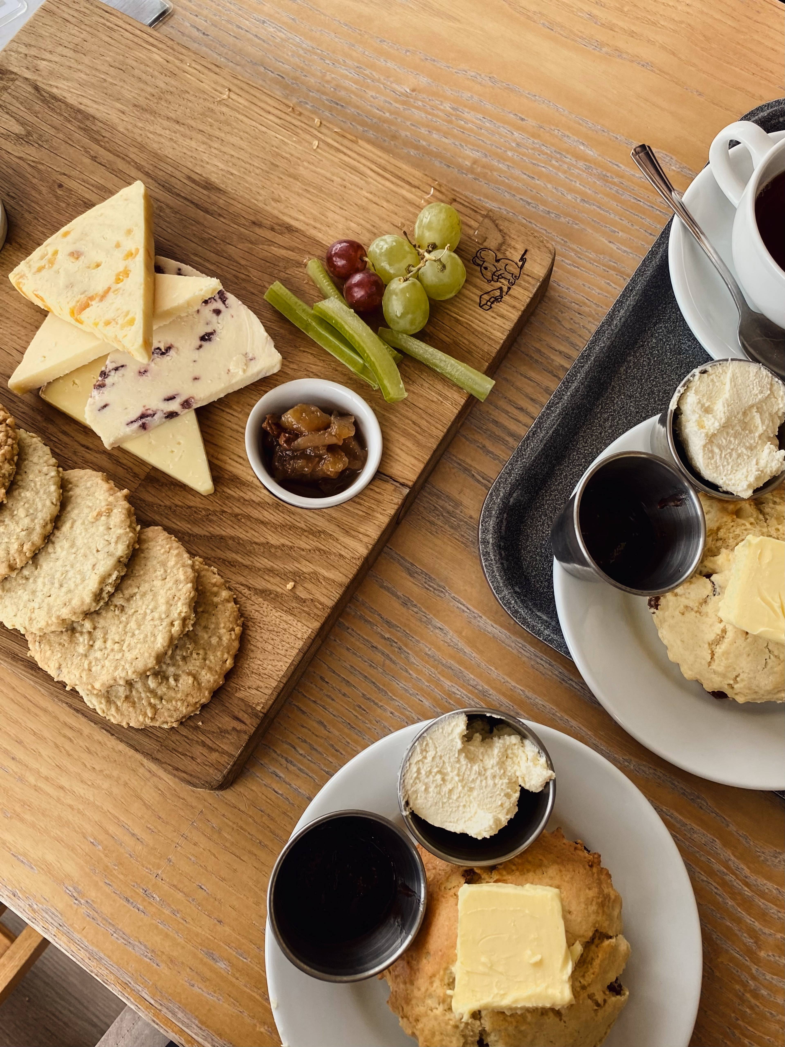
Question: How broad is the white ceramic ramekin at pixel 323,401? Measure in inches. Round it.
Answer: 2 inches

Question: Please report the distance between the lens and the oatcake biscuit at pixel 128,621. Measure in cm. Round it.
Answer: 39 centimetres

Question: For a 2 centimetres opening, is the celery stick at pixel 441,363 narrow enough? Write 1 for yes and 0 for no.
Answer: 1

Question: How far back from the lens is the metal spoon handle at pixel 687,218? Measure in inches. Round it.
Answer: 16 inches

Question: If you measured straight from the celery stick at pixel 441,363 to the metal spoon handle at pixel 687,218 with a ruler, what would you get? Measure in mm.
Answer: 117 millimetres

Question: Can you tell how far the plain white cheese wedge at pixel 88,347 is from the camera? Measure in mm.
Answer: 411 millimetres

